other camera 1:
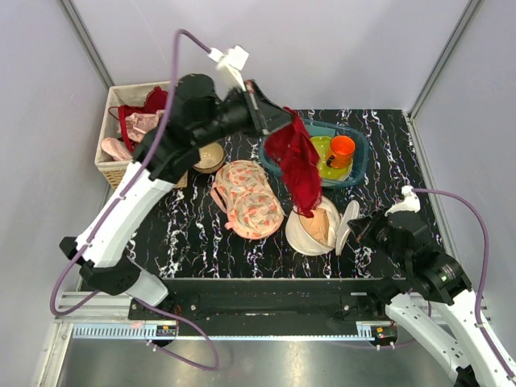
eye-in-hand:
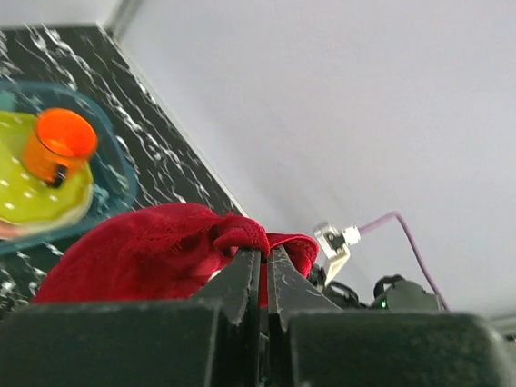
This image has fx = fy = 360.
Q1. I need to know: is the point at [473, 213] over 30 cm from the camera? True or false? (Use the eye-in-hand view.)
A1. True.

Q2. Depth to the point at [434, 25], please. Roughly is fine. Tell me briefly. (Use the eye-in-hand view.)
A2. Looks like 56 cm.

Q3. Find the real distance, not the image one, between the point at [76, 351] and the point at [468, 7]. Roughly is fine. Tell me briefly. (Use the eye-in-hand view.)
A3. About 67 cm.

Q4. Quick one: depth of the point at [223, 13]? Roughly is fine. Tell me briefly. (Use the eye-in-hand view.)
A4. 72 cm or so.

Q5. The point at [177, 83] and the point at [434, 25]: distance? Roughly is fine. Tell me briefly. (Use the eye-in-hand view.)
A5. Close to 56 cm.

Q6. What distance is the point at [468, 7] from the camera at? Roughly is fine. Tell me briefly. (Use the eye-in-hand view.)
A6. About 53 cm.

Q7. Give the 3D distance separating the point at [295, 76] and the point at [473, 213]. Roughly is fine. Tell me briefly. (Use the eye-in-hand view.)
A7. It comes to 44 cm.

